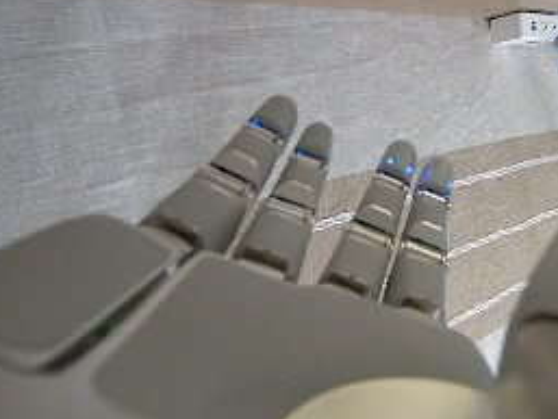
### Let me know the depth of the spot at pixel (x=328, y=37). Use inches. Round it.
26 inches

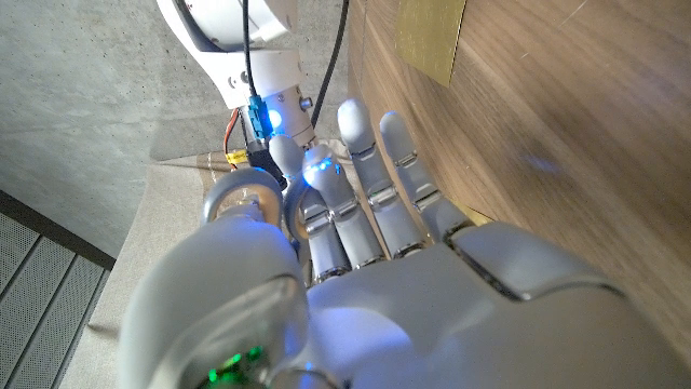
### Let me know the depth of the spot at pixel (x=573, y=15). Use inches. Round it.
5 inches

